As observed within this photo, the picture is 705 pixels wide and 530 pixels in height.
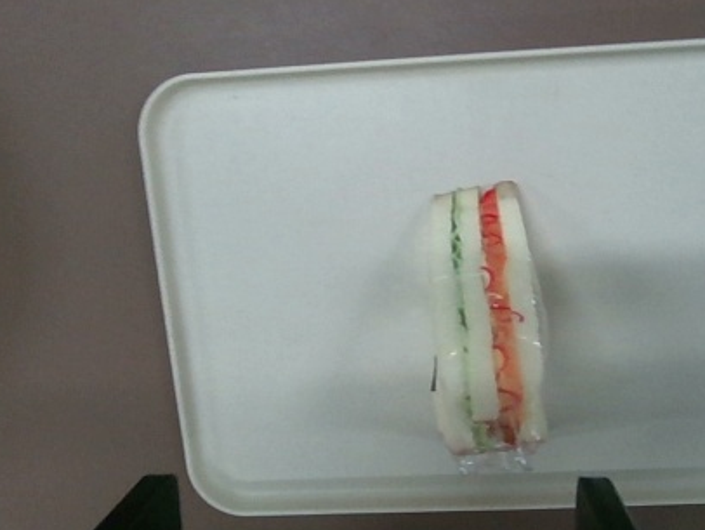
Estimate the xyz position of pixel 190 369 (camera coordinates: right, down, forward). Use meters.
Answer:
(-0.097, 0.064, 0.424)

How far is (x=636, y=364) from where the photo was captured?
376 millimetres

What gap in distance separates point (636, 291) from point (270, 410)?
23.0 centimetres

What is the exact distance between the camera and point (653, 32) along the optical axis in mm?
341

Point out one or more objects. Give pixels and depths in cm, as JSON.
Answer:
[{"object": "tray", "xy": [290, 192], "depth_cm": 39.2}]

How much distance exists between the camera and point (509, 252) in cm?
34.1

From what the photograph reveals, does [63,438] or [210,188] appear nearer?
[210,188]

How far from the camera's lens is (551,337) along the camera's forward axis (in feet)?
1.253

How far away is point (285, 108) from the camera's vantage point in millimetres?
383

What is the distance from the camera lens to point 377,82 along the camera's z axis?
371mm

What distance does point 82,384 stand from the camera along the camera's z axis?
0.441 meters

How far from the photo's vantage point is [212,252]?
1.336 feet

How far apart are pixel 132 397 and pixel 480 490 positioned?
8.79 inches

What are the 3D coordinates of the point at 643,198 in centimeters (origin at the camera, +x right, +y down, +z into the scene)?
(16.1, -3.7, 35.7)

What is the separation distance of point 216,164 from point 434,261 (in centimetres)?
14.0

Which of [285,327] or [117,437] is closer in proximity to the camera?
[285,327]

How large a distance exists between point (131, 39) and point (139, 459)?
0.255 m

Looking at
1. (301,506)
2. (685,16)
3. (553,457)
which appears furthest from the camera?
(301,506)
